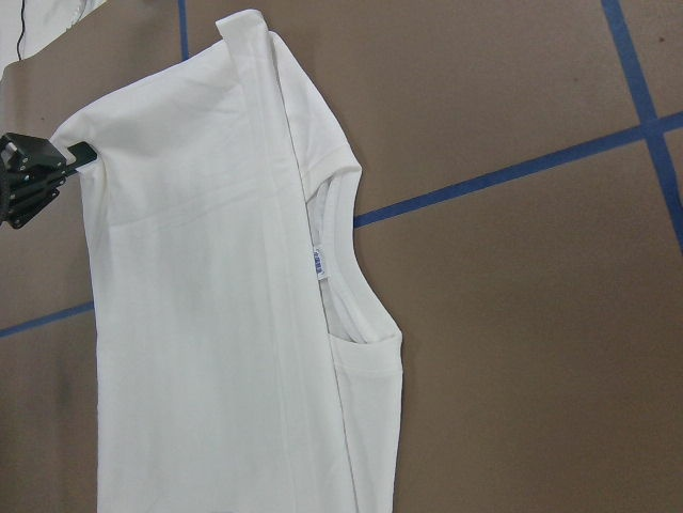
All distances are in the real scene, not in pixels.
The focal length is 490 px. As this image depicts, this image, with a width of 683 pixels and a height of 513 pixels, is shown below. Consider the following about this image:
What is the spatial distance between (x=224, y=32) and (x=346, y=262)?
27.3 centimetres

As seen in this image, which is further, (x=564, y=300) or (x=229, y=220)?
(x=229, y=220)

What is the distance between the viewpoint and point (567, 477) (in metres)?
0.311

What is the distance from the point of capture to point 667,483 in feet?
0.937

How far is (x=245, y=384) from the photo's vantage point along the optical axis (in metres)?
0.436

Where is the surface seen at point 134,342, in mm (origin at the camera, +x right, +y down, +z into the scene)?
(-215, 90, 510)

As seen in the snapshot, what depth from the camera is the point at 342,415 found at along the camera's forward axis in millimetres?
386

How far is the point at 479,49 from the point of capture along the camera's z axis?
1.260ft

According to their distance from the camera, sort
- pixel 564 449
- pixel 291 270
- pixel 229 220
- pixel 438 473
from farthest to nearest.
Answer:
1. pixel 229 220
2. pixel 291 270
3. pixel 438 473
4. pixel 564 449

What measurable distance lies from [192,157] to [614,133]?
0.386 meters

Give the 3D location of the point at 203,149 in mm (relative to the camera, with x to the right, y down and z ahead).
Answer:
(-144, -109, 508)

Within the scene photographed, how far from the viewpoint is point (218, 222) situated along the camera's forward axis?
0.483m

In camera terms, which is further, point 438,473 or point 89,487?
point 89,487

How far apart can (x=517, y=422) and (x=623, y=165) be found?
7.24 inches

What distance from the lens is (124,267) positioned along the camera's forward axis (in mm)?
537

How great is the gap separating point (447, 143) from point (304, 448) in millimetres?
268

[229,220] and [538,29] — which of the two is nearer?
[538,29]

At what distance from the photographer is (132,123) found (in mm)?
563

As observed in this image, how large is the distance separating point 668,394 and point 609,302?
0.062 meters

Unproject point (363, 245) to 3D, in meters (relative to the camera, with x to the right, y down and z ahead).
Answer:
(0.017, -0.008, 0.407)

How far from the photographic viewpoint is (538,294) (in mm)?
336

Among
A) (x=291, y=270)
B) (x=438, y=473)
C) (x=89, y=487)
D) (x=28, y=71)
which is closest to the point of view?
(x=438, y=473)

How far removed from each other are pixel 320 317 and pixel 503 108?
8.50 inches
